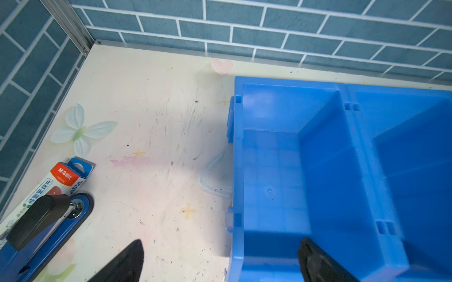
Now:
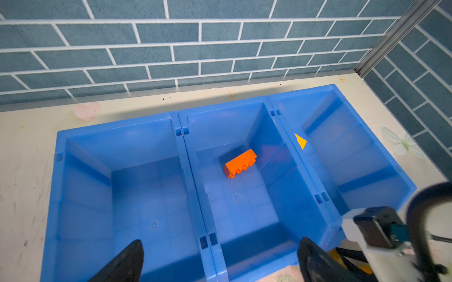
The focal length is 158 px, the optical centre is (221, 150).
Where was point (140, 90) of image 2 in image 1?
[264, 58]
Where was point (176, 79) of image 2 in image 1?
[305, 54]
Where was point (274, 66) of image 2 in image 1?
[428, 64]
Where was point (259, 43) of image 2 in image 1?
[433, 29]
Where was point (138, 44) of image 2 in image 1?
[297, 7]
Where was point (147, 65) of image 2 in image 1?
[288, 33]
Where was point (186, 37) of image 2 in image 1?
[351, 7]
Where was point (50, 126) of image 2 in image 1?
[192, 72]
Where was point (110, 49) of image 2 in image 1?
[267, 9]
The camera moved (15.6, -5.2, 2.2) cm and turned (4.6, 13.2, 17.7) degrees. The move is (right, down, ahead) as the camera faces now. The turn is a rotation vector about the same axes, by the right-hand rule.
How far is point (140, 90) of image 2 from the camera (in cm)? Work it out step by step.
In image 1: (264, 58)
Lens distortion: small, but non-square pixels can throw off triangulation
Estimated depth ≈ 41.0 cm
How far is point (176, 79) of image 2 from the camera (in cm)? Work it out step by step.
In image 1: (305, 54)
Lens distortion: small, but non-square pixels can throw off triangulation
Estimated depth ≈ 40.8 cm
